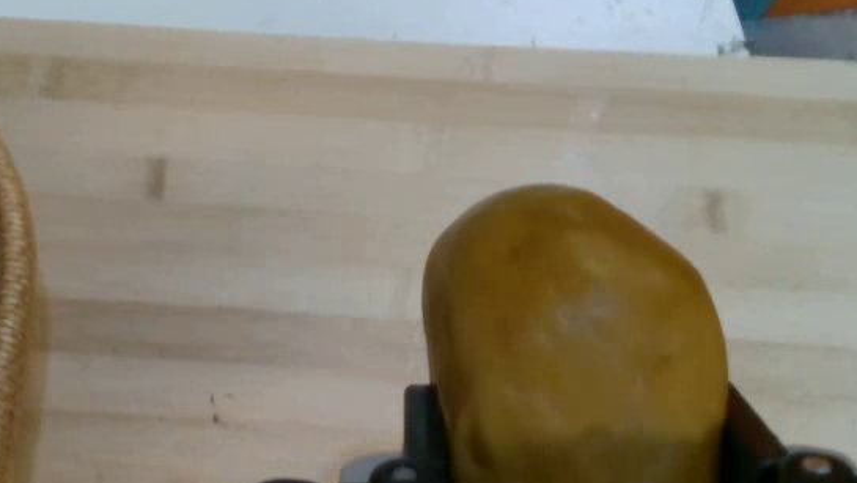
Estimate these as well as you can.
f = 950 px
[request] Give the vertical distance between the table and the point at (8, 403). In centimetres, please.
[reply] It's 7.3 centimeters up.
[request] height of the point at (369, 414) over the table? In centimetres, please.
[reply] It's 0.0 centimeters up.
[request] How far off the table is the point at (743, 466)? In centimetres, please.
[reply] It's 23.0 centimeters up.
